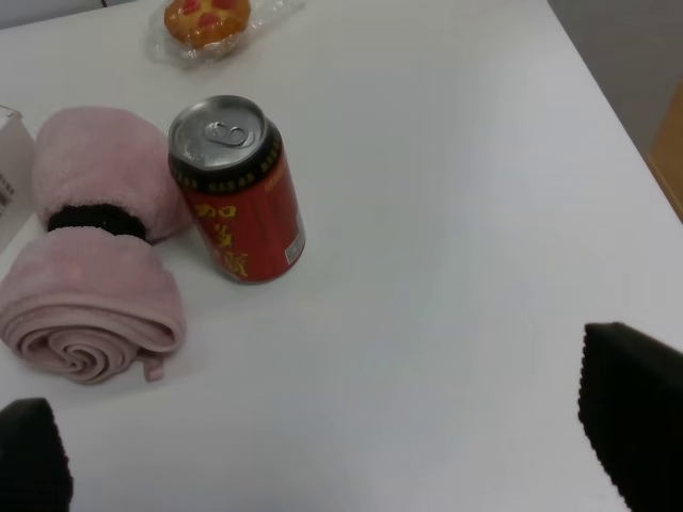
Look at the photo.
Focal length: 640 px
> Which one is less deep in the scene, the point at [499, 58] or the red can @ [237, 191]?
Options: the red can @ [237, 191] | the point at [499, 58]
the red can @ [237, 191]
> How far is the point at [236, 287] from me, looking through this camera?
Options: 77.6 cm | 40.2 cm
40.2 cm
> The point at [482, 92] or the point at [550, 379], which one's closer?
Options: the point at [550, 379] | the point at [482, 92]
the point at [550, 379]
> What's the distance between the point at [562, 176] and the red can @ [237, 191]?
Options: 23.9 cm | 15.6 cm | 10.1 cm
23.9 cm
